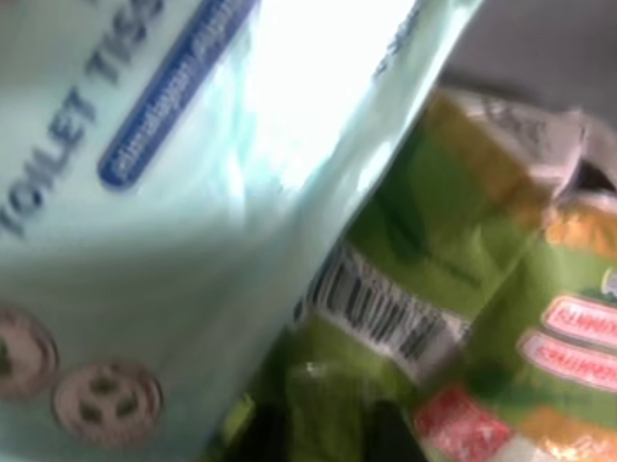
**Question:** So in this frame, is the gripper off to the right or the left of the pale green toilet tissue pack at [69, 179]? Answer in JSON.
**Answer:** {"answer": "right"}

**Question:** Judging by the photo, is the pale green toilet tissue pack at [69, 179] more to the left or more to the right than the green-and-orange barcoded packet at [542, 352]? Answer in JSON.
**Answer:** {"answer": "left"}

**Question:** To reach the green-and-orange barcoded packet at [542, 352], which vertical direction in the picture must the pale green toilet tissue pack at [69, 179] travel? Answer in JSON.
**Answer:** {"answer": "down"}

